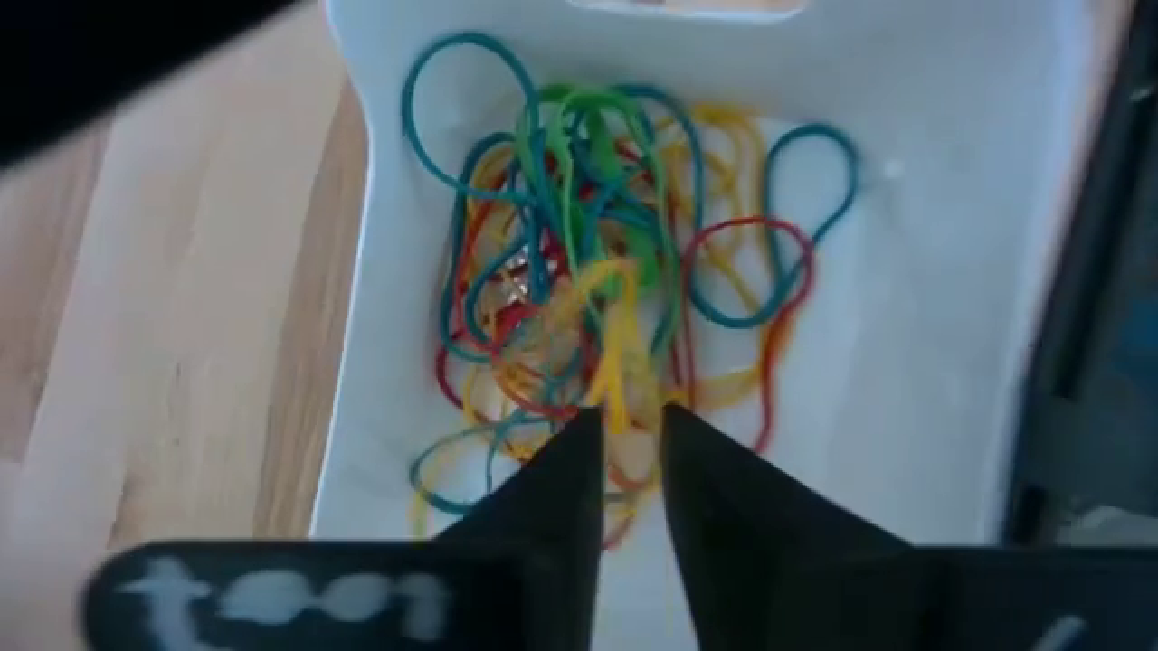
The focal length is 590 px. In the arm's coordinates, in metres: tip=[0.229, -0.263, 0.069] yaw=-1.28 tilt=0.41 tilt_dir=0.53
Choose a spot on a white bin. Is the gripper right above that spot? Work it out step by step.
White bin: pixel (950, 80)
Spot straight below the gripper: (640, 409)
Gap right in the image ≈ 0.094 m
Gap up in the image ≈ 0.098 m
Image right, in the arm's axes = (cos(yaw), sin(yaw)) = (cos(-1.28), sin(-1.28)) = (0.287, -0.958)
Image up, in the arm's axes = (-sin(yaw), cos(yaw)) = (0.958, 0.287)
Move = gap right × image right + gap up × image up = 0.094 × (0.287, -0.958) + 0.098 × (0.958, 0.287) = (0.121, -0.062) m
New position = tip + move = (0.229, -0.263) + (0.121, -0.062) = (0.350, -0.325) m
Length of the move = √(0.121² + (-0.062)²) = 0.136 m
Lined up (within 0.02 m)? 0.136 ≥ 0.02, so no
